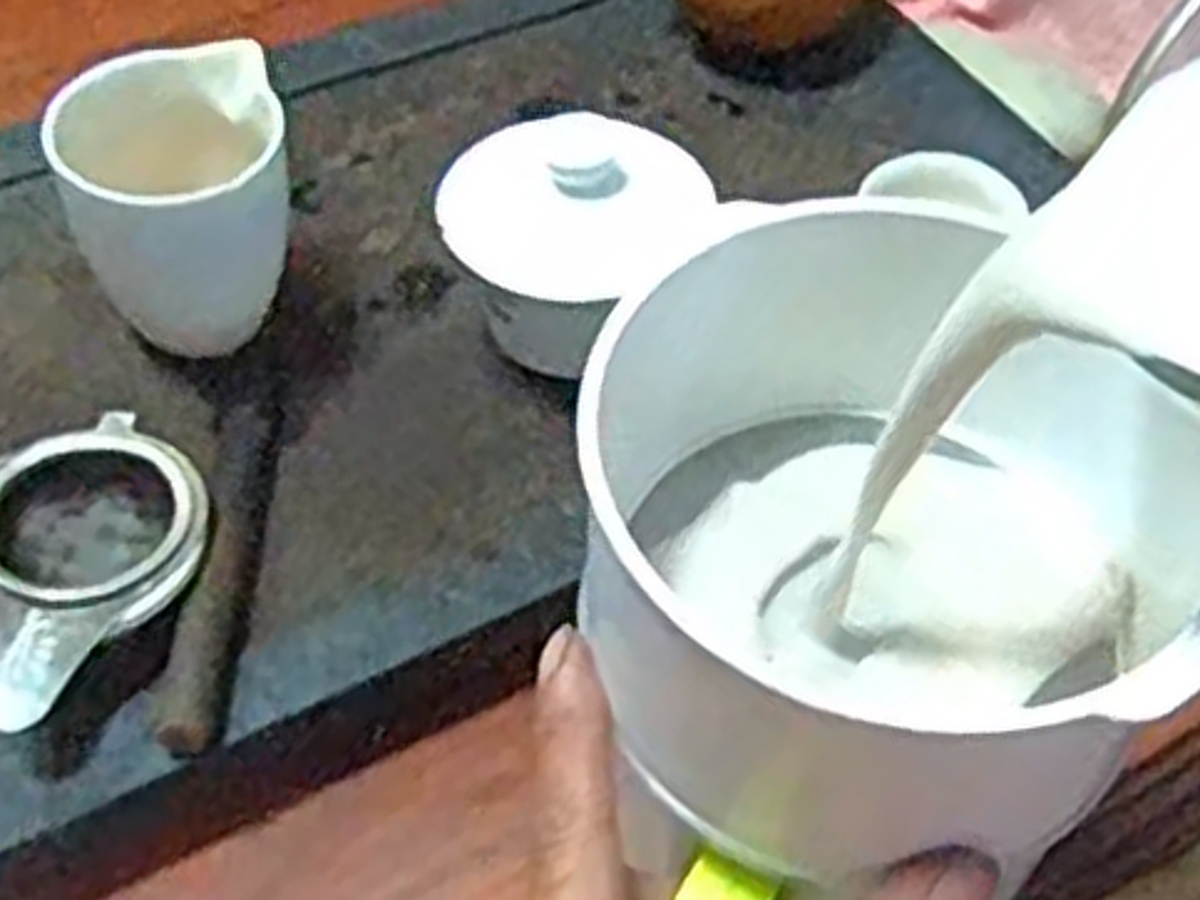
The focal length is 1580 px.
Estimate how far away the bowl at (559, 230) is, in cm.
54.2
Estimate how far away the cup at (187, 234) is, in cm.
53.8
